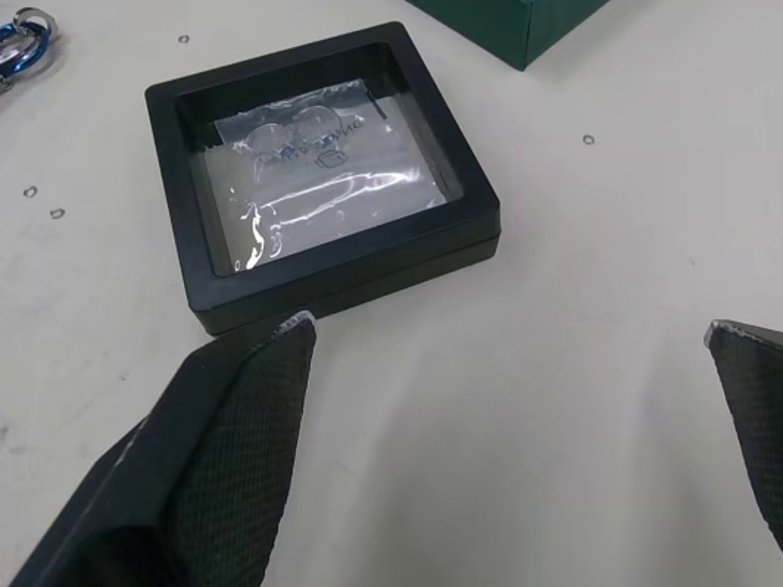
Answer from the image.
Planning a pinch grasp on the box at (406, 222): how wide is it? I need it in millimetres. roughly 68mm
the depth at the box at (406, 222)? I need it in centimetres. roughly 12.5cm
